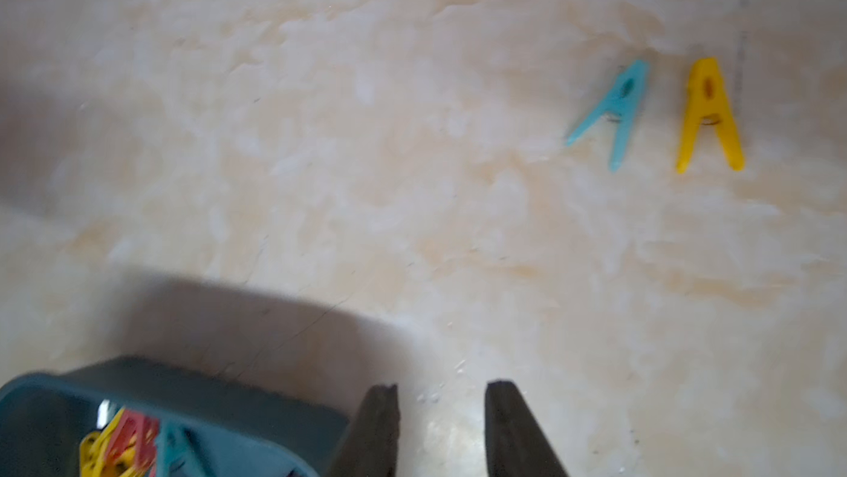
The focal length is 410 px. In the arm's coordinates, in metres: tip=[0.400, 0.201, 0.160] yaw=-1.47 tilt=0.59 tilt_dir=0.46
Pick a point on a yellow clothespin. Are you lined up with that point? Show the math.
Yellow clothespin: pixel (708, 108)
Where the gripper would land: (494, 302)
Offset right in the picture ~ 0.110 m
Offset up in the picture ~ 0.098 m
Picture right, in the arm's axes = (cos(yaw), sin(yaw)) = (cos(-1.47), sin(-1.47)) = (0.101, -0.995)
Picture up, in the arm's axes = (-sin(yaw), cos(yaw)) = (0.995, 0.101)
Move = offset right * picture right + offset up * picture up = 0.110 * (0.101, -0.995) + 0.098 * (0.995, 0.101) = (0.109, -0.100) m
Target = tip + move = (0.400, 0.201) + (0.109, -0.100) = (0.509, 0.101) m
Distance to move = sqrt(0.109**2 + (-0.100)**2) = 0.148 m
Lined up (within 0.02 m)? 0.148 >= 0.02, so no
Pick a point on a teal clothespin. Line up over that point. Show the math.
Teal clothespin: pixel (620, 103)
Where the gripper would land: (494, 302)
Offset right in the picture ~ 0.069 m
Offset up in the picture ~ 0.103 m
Picture right, in the arm's axes = (cos(yaw), sin(yaw)) = (cos(-1.47), sin(-1.47)) = (0.101, -0.995)
Picture up, in the arm's axes = (-sin(yaw), cos(yaw)) = (0.995, 0.101)
Move = offset right * picture right + offset up * picture up = 0.069 * (0.101, -0.995) + 0.103 * (0.995, 0.101) = (0.109, -0.058) m
Target = tip + move = (0.400, 0.201) + (0.109, -0.058) = (0.509, 0.143) m
Distance to move = sqrt(0.109**2 + (-0.058)**2) = 0.123 m
Lined up before moving (within 0.02 m)? 0.123 >= 0.02, so no
